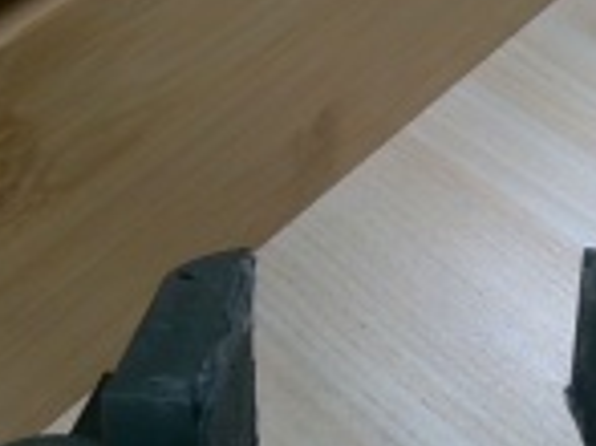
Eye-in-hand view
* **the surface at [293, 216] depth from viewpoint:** 0.173 m
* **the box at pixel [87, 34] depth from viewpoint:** 0.108 m
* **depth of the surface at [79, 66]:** 0.110 m
